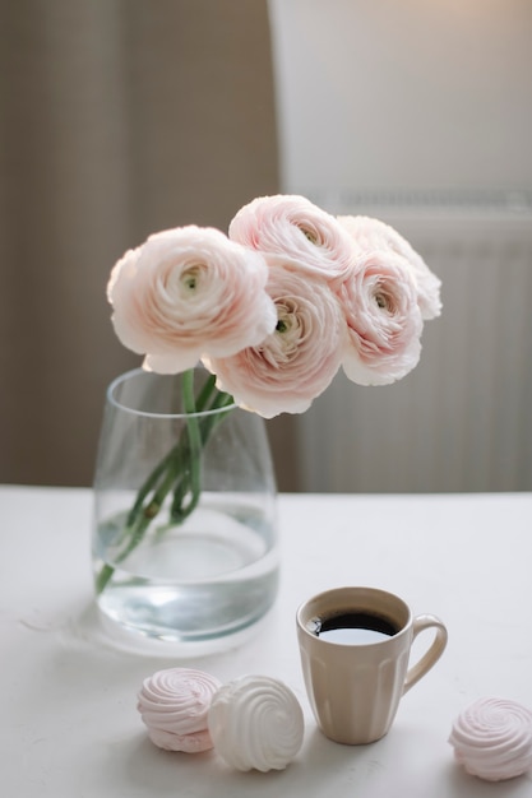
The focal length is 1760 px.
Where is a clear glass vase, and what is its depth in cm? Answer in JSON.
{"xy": [181, 514], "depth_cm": 97.2}
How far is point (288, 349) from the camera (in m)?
0.823
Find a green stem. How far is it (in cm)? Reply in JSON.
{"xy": [172, 469], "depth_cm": 95.3}
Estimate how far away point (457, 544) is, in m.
1.055
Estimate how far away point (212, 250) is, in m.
0.804
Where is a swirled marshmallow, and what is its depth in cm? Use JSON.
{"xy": [255, 723], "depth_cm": 83.5}
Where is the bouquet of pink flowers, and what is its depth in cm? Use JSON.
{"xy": [266, 321], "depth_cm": 80.5}
